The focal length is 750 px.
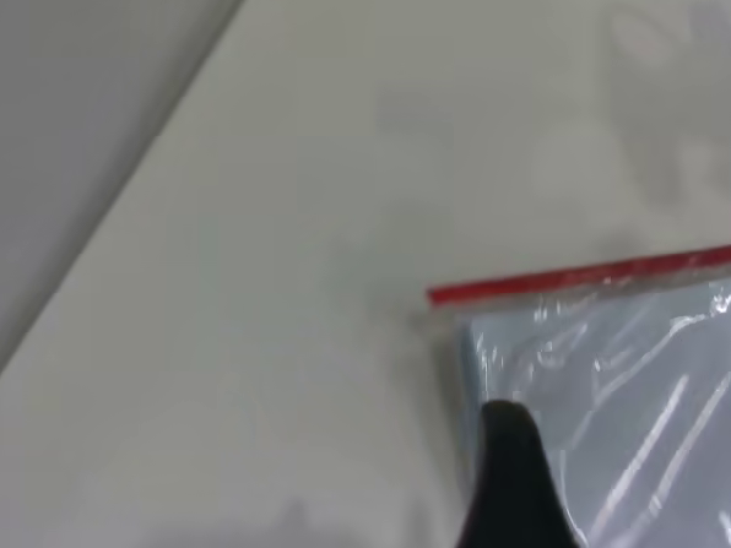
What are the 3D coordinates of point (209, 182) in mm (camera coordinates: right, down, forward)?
(-78, -46, 381)

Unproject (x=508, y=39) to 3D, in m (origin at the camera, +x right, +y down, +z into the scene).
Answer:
(0.084, -0.138, 0.444)

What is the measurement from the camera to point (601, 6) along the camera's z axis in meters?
0.46

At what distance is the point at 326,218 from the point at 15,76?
0.16m

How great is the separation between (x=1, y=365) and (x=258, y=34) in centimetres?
21.5

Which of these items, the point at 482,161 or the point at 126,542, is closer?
the point at 126,542

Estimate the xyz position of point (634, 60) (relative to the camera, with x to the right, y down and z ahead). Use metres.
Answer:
(0.161, -0.128, 0.450)

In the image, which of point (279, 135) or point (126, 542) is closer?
point (126, 542)

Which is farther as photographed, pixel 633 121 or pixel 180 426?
pixel 633 121

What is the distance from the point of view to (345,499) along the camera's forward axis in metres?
0.33

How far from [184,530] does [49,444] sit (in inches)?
2.71

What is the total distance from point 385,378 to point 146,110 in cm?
18.6

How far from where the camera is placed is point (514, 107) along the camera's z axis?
1.403 feet

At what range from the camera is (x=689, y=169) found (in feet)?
1.39

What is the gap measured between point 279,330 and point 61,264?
105mm

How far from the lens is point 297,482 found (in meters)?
0.33

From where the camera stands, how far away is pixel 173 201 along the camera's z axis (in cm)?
37.5

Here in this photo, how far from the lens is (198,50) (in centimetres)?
41.0

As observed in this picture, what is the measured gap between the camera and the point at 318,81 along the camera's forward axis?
0.41 metres

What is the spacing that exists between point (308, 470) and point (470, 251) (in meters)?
0.14

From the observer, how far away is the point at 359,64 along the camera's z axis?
42.0cm
